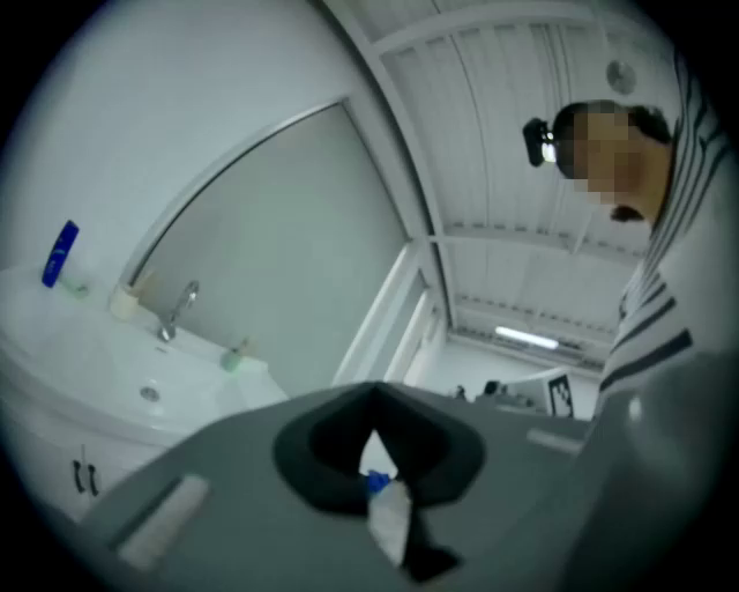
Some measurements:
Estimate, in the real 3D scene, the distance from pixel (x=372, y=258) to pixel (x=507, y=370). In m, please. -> 3.98m
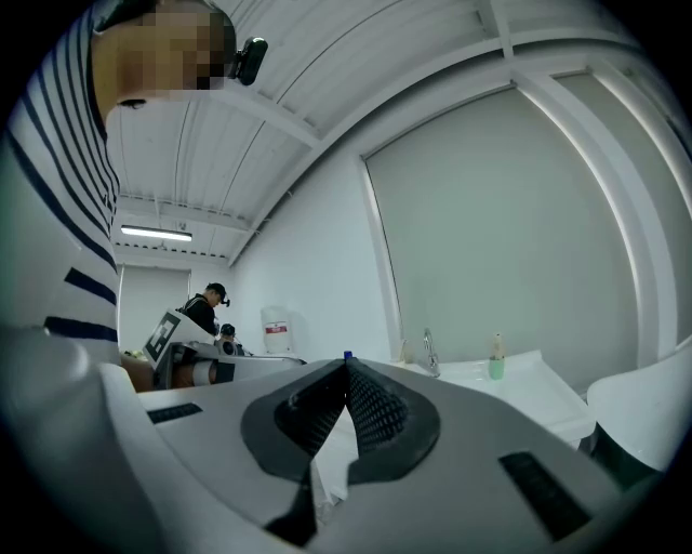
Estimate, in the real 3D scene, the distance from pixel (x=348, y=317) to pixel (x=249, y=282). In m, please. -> 2.25m
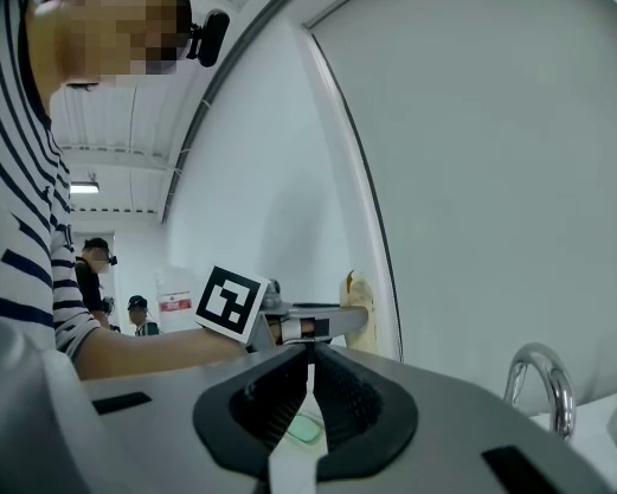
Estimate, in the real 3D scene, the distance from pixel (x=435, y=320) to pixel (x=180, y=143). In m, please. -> 2.29m
